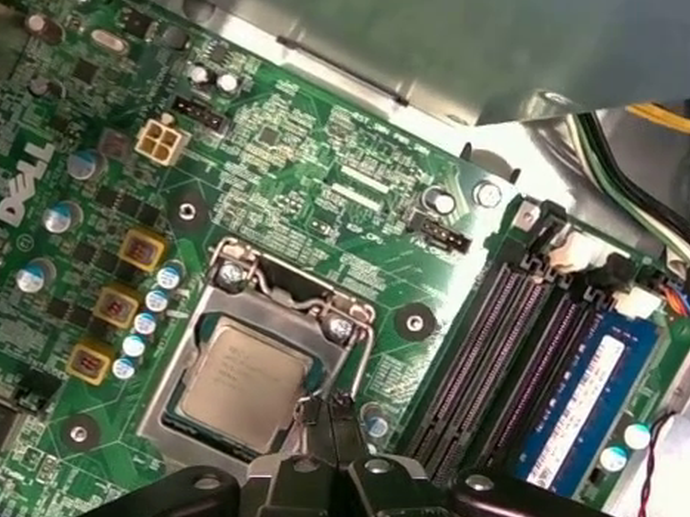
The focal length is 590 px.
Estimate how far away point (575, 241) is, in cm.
15.8
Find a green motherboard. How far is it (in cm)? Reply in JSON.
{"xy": [309, 160], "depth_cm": 17.3}
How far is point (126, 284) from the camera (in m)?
0.173
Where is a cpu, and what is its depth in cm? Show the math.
Location: (241, 389)
Opposite edges: (219, 435), (267, 337)
Span in the image = sqrt((267 - 219)**2 + (435 - 337)**2) = 109 px
Real span ~ 3.3 cm
Distance from the camera = focal length * real span / span in the image = 590 * 3.3 / 109 = 17.9 cm
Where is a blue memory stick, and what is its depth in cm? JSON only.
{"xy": [575, 403], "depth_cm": 16.1}
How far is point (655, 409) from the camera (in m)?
0.181
